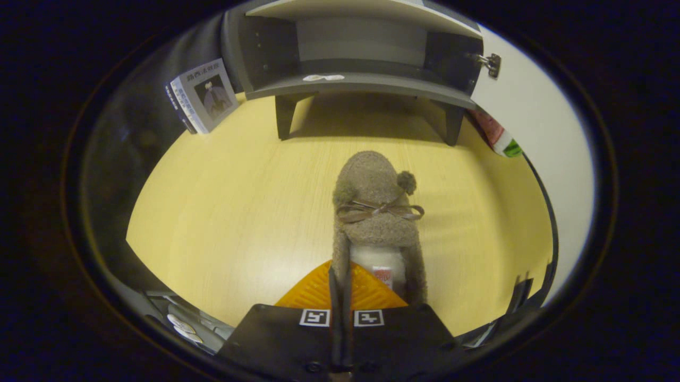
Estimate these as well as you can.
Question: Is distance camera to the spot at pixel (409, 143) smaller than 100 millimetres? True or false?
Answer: false

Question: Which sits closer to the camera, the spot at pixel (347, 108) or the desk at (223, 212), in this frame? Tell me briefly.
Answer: The desk at (223, 212) is closest.

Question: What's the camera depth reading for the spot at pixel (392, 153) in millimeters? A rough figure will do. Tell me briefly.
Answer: It's 265 millimetres away.

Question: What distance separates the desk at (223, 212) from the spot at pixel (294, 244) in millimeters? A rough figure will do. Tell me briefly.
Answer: Estimated: 131 millimetres.

